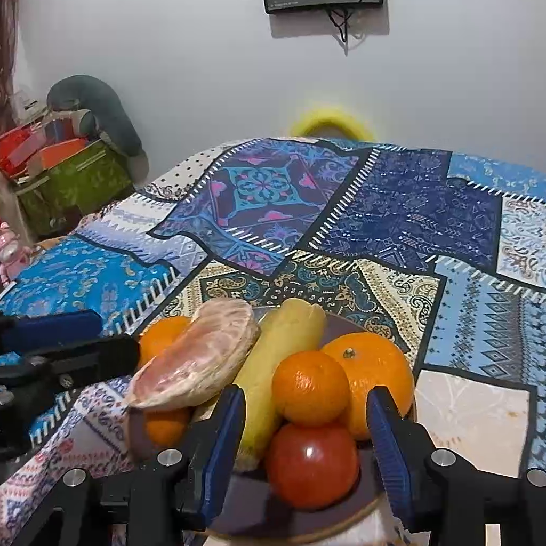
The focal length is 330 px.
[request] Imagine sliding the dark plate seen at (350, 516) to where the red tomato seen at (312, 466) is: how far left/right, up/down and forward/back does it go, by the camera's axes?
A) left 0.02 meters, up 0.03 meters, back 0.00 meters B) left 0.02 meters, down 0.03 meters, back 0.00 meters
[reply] A
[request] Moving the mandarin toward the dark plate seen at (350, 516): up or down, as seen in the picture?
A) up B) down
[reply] B
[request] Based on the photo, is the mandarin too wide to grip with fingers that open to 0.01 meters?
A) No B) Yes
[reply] B
